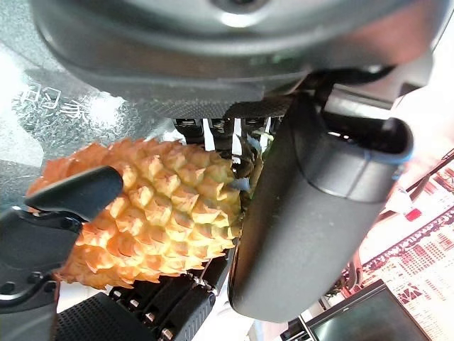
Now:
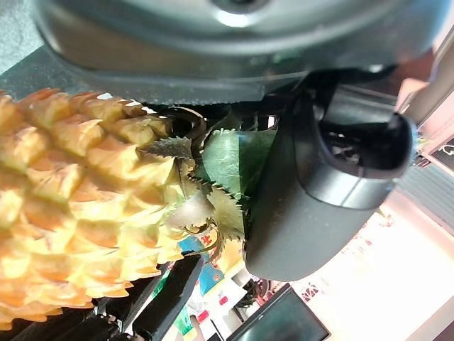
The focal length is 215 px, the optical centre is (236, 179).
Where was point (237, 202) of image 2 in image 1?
moved
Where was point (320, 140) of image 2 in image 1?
on the gripper
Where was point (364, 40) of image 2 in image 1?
on the gripper
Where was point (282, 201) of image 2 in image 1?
on the gripper
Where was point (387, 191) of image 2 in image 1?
on the gripper
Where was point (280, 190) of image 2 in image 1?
on the gripper
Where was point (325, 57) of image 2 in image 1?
on the gripper
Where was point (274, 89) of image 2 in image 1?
on the gripper
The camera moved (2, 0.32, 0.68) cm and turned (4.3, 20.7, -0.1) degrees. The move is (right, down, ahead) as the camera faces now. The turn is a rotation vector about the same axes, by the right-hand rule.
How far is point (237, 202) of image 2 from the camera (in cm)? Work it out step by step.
Match in image 1: it moved, so can't triangulate
Depth by eye ~ 8.3 cm
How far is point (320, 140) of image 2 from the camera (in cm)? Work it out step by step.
Match in image 1: it moves with the camera, so can't triangulate
Depth by eye ~ 5.3 cm
